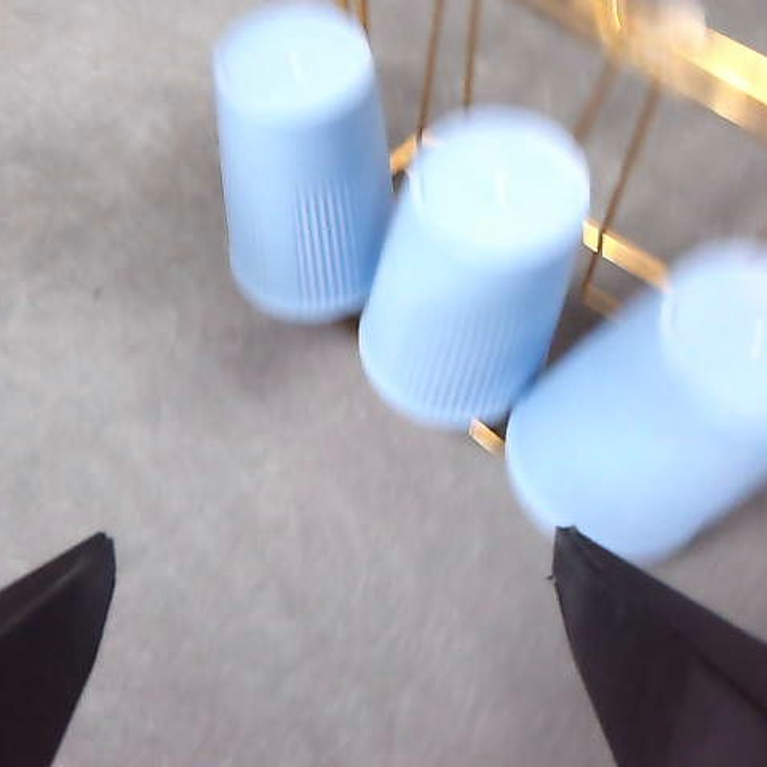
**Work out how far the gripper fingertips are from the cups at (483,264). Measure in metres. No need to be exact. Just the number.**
0.12

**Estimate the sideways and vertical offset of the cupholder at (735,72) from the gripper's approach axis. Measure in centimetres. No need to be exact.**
11 to the right, 8 up

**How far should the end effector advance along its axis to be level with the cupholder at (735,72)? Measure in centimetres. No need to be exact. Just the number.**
12

